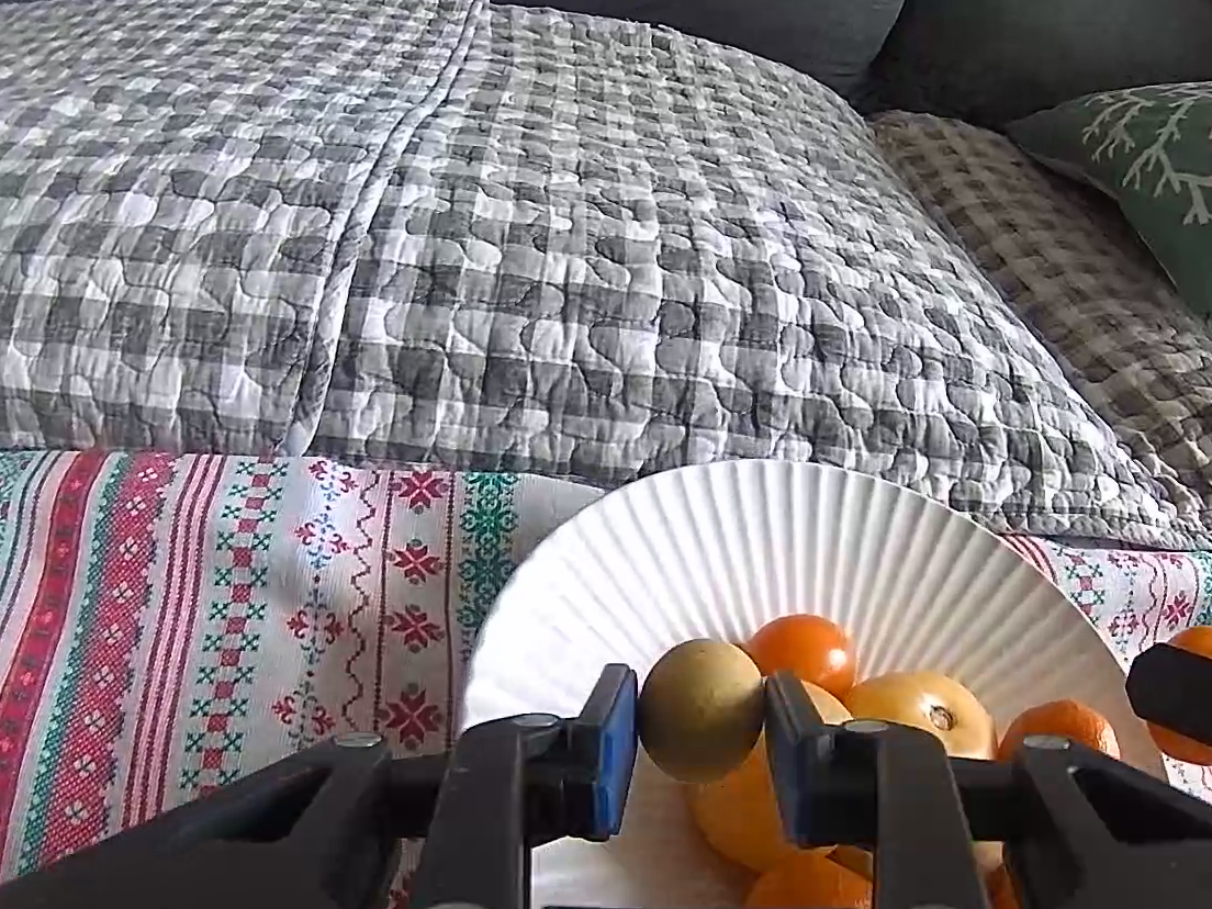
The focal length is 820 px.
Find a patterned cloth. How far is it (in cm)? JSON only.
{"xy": [79, 641], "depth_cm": 19.3}
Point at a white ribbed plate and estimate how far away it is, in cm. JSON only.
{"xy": [726, 547], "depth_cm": 25.7}
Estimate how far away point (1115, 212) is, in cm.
59.5
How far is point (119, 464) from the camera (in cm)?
22.8
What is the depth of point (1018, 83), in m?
0.68
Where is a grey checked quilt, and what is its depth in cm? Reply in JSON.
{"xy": [341, 221], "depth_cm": 26.9}
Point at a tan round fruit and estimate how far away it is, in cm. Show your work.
Location: (702, 710)
Endpoints: (700, 640), (700, 782)
Apparent size = 782 - 640 = 142 px
Actual size ≈ 2.6 cm
Depth = focal length * actual size / apparent size = 820 * 2.6 / 142 = 15.0 cm
